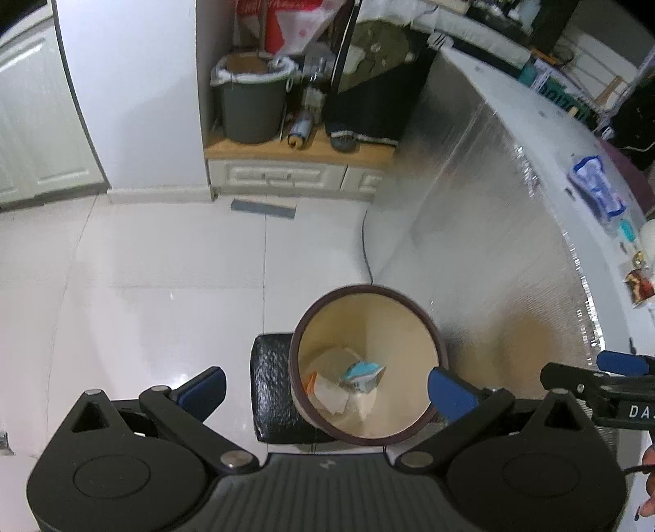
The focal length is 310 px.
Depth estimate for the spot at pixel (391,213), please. 87.4 cm from the camera.
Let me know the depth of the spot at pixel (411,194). About 74.3 cm from the camera.
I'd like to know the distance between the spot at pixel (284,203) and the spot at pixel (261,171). Just about 17.3 cm.
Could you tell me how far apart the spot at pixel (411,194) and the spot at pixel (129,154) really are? Estimated: 93.7 cm.
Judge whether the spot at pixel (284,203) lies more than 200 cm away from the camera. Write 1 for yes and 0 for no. 0
